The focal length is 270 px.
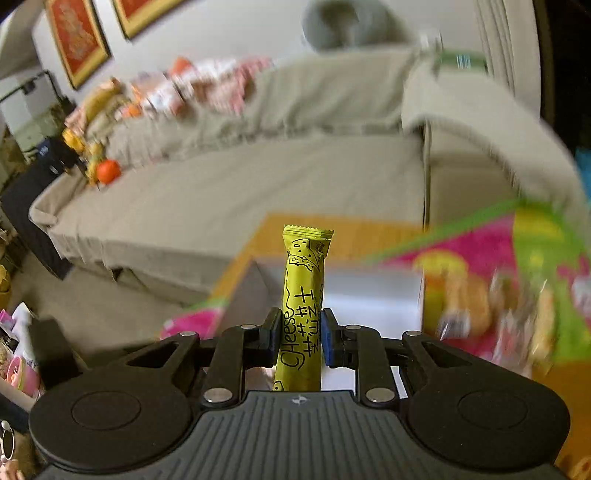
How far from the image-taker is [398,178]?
1.974 feet

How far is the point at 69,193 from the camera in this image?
4.693 feet

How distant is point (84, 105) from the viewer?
3.901ft

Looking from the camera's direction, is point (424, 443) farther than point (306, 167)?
No

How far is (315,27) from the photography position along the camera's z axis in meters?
0.773

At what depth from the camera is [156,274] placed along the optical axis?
2.796ft

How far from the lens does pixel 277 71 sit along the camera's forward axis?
84.8 cm

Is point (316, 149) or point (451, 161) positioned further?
point (316, 149)

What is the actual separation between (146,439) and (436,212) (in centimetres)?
40.3

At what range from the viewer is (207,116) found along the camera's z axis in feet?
3.455

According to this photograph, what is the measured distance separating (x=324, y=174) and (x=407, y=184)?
209mm

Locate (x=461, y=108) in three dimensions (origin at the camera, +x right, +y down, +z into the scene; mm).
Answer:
(264, -229, 350)

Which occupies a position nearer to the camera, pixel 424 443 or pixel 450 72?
pixel 424 443

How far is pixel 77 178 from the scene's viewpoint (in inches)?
58.49

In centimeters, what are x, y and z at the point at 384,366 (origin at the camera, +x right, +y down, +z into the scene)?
(2.3, 3.2, 6.8)

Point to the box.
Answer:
[369,295]

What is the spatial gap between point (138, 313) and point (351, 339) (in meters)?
1.313

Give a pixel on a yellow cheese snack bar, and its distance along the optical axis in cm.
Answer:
(303,295), 12.1 cm

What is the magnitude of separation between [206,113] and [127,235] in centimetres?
61.8
